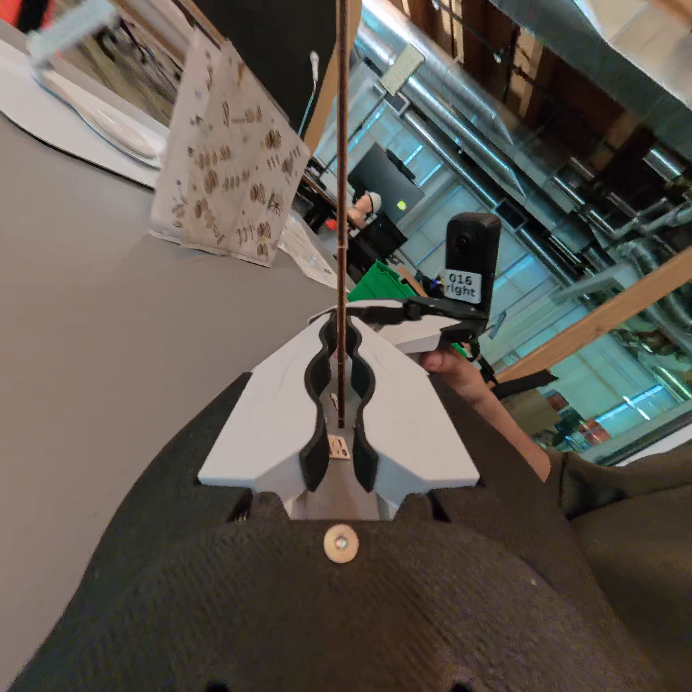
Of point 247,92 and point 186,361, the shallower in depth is point 186,361.
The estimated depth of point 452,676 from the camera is 3.8 cm.
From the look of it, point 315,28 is 33.0 cm from the camera.
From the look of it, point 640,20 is 179.3 cm from the camera.
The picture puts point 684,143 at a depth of 191.1 cm.
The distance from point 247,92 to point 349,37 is 22.6 cm.
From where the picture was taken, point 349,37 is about 37.8 cm away.
